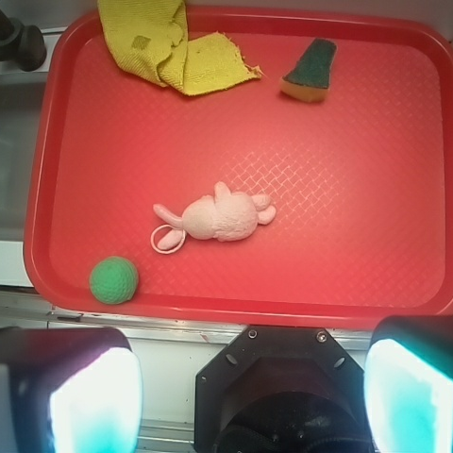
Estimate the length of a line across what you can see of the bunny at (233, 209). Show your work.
Real size ≈ 10.0 cm
Edge pixels: (167, 223), (270, 202)
Size in the image = √((270 - 167)² + (223 - 202)²) = 105 px
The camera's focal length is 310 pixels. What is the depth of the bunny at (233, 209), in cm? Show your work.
Depth = focal length · real size / size in the image = 310 · 10.0 / 105 = 29.5 cm
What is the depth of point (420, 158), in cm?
31.6
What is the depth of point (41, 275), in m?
0.291
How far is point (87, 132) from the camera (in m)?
0.322
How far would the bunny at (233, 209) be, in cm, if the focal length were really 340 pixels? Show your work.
Depth = focal length · real size / size in the image = 340 · 10.0 / 105 = 32.4 cm
